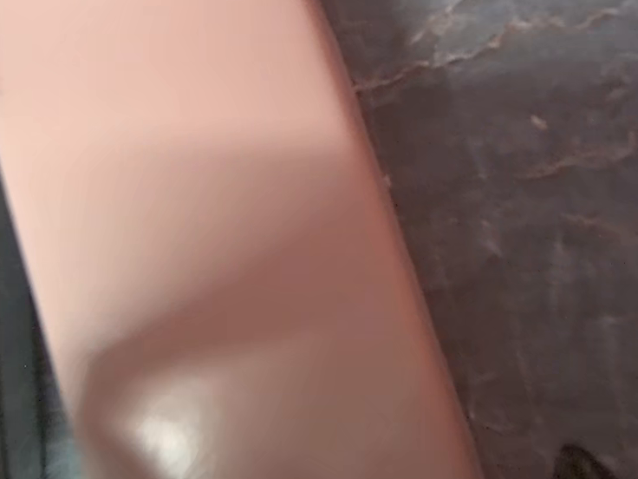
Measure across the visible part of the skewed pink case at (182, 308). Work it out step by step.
Actual size ≈ 6.9 cm
Endpoints: (48, 348), (404, 245)
Apparent size = √((404 - 48)² + (348 - 245)²) = 371 px
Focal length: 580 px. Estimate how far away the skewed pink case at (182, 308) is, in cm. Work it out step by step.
Distance = focal length · actual size / apparent size = 580 · 6.9 / 371 = 10.8 cm
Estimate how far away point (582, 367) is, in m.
0.114
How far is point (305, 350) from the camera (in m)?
0.101
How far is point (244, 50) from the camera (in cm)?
10.7
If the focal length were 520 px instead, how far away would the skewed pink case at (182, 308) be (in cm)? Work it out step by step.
Distance = focal length · actual size / apparent size = 520 · 6.9 / 371 = 9.7 cm
